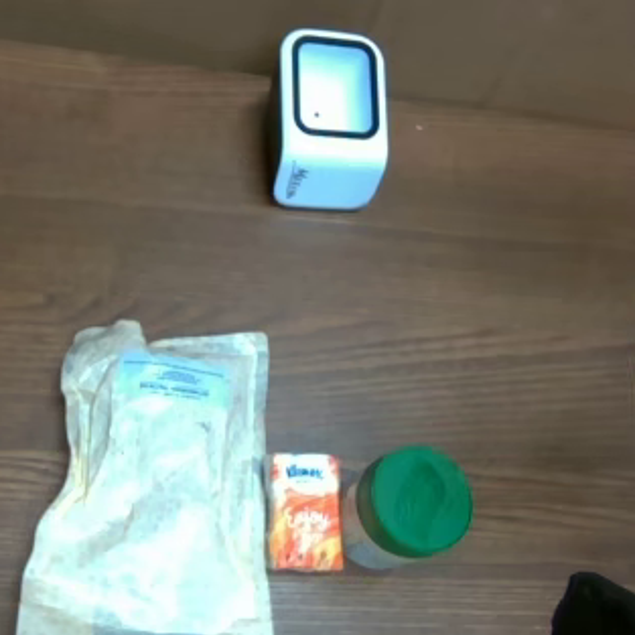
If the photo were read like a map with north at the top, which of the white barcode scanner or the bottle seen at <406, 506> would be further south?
the bottle
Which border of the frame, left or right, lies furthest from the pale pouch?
right
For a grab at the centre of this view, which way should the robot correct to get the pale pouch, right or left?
left
